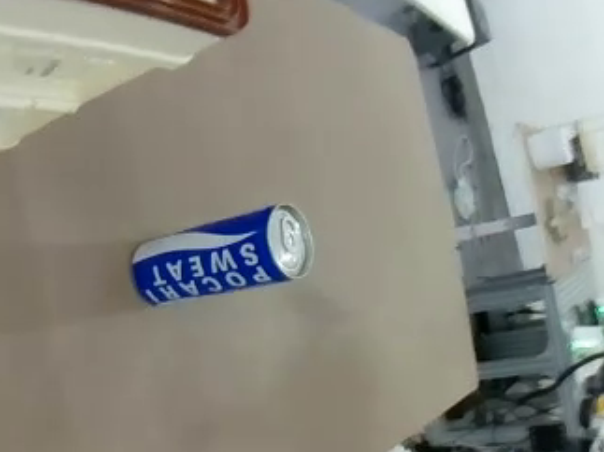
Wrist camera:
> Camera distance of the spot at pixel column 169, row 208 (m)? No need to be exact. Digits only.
0.55
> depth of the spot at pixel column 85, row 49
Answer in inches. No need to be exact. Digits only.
12
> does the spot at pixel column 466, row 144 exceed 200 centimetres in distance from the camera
Yes
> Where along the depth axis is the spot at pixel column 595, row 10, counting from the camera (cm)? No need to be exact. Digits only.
380
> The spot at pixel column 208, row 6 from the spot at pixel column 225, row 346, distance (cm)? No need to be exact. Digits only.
34
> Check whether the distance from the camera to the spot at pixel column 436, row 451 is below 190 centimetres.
No
